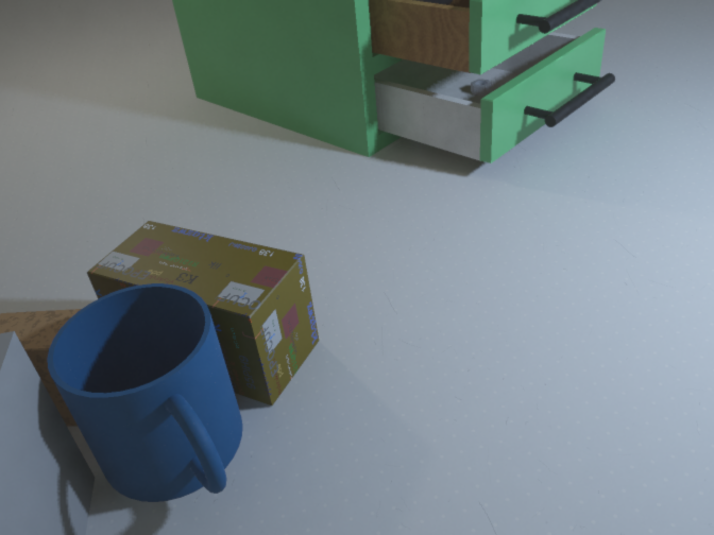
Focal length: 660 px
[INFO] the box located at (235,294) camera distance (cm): 39
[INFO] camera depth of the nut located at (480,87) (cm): 71
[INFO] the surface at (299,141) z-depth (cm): 72
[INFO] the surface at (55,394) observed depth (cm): 40
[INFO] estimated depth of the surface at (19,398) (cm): 31
